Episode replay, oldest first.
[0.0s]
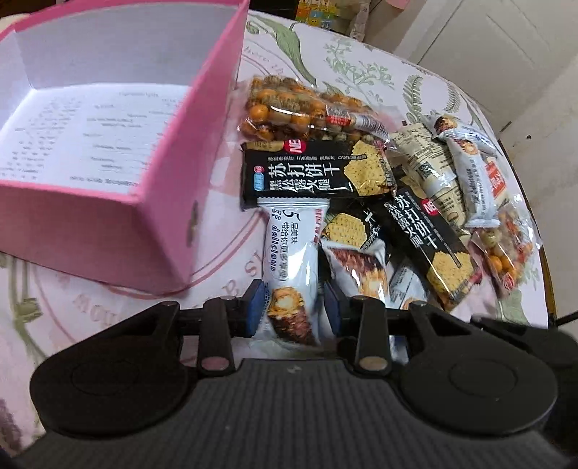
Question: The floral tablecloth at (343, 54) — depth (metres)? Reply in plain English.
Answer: Looks like 0.370m.

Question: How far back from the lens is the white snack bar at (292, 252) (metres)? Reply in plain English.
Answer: The camera is 0.160m from the white snack bar at (292, 252).

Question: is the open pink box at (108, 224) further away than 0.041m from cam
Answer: Yes.

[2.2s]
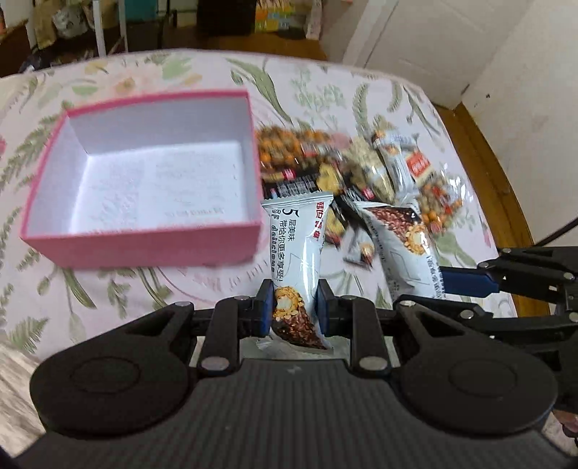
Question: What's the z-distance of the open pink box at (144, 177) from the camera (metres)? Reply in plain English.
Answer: Somewhere near 0.358m.

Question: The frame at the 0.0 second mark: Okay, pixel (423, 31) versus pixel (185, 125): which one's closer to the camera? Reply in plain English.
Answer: It looks like pixel (185, 125) is nearer.

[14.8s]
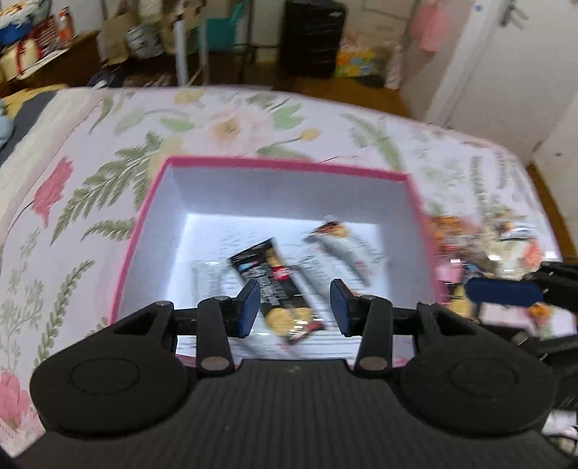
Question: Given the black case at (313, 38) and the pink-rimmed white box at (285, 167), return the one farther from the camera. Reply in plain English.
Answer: The farther one is the black case.

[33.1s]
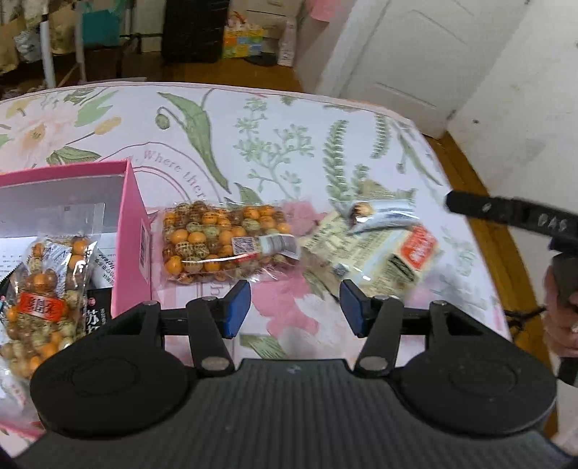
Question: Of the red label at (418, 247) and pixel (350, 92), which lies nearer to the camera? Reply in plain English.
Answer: Going with the red label at (418, 247).

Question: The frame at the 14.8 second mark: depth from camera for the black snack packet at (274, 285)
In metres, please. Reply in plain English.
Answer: The camera is 0.301m from the black snack packet at (274, 285).

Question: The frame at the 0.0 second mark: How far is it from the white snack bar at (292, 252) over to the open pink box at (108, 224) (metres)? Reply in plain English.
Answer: Close to 0.110m.

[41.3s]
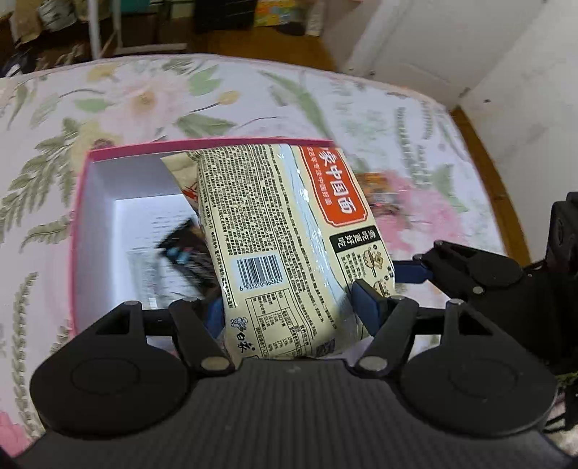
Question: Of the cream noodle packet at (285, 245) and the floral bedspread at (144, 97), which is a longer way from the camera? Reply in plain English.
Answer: The floral bedspread, I'd say.

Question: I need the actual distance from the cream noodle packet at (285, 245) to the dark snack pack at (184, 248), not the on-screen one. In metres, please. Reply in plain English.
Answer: They're about 0.204m apart.

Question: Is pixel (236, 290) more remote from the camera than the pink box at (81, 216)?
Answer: No.

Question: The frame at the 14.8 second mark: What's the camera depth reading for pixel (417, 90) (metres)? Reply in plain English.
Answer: About 1.369m.

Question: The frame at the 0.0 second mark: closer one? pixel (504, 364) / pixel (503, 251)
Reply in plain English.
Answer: That would be pixel (504, 364).

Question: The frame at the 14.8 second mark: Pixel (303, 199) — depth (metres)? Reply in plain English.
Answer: 0.331m or so.

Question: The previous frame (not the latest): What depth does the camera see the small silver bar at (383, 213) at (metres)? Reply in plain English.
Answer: About 0.287m.

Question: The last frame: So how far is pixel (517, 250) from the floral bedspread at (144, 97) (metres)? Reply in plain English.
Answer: approx 1.917m

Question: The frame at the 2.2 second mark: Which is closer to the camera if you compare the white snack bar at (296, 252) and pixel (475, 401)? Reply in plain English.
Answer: pixel (475, 401)

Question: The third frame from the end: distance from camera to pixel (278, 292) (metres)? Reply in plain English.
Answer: Depth: 0.297m.

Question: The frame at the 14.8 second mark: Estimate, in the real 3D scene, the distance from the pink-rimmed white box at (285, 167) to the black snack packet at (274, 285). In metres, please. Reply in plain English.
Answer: It's about 0.132m.

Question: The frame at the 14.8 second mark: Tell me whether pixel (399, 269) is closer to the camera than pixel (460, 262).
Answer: Yes.

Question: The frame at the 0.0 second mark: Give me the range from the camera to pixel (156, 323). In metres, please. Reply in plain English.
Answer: Maybe 0.080m.

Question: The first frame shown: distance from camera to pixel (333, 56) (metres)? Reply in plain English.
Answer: Roughly 0.352m from the viewpoint.

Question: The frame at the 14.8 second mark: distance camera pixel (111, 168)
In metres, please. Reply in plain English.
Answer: Somewhere near 0.387m.

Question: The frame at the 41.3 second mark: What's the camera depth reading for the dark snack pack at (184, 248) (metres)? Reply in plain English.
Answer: Close to 0.306m.

